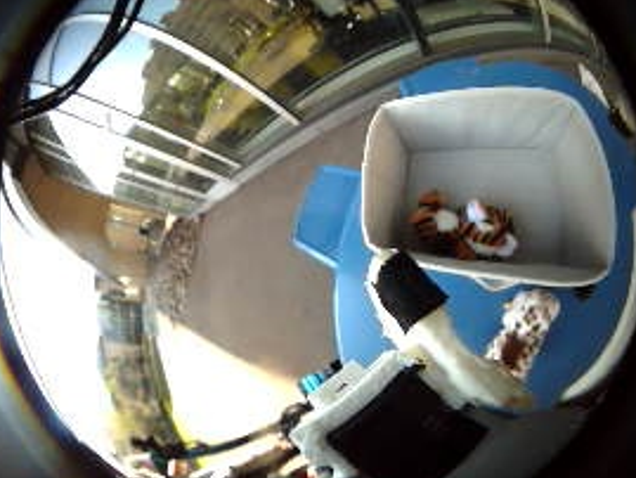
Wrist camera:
* **point (204, 334) distance to camera:** 9ft
* **distance from camera to point (294, 164):** 6ft
* **nearest to cam (point (176, 169)|point (478, 259)):** point (478, 259)
* **farther item, point (237, 247) vs point (391, 67):** point (237, 247)
* **true distance point (294, 164) to point (261, 181):** 2ft
* **point (261, 181) depth estimate:** 7ft
* **direct distance point (478, 259)–point (204, 334):** 12ft
